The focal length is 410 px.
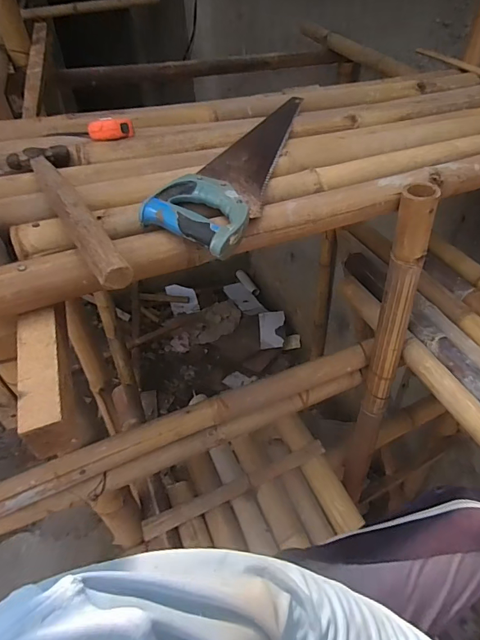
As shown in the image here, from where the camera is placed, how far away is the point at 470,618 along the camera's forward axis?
205.4 centimetres

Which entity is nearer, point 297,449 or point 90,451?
point 90,451

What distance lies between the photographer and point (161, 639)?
211mm

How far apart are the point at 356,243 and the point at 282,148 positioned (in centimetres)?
54.2

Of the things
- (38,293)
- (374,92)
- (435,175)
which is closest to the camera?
(38,293)

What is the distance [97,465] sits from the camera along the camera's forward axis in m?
0.72

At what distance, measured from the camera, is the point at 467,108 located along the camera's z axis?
2.672ft

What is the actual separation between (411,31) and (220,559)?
1713 mm

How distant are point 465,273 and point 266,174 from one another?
0.62 meters

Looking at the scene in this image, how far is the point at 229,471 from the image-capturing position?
105.9 cm

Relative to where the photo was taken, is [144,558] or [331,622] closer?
[144,558]

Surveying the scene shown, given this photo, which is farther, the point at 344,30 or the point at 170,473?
the point at 344,30

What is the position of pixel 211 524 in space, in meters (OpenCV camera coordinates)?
(-0.058, 0.457, 1.004)

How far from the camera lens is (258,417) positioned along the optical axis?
0.81m

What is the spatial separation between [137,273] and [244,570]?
30.4 cm

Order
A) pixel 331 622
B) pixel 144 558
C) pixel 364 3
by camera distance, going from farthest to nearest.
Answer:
pixel 364 3
pixel 331 622
pixel 144 558

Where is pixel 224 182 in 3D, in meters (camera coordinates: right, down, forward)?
(-0.019, -0.186, 0.537)

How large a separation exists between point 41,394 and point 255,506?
0.74m

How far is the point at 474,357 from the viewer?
30.16 inches

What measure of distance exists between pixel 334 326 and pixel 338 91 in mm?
1990

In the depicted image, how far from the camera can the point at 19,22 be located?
1200 mm

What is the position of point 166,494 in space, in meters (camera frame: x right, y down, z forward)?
(-0.166, 0.401, 1.036)

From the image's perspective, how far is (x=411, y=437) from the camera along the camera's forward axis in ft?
6.64
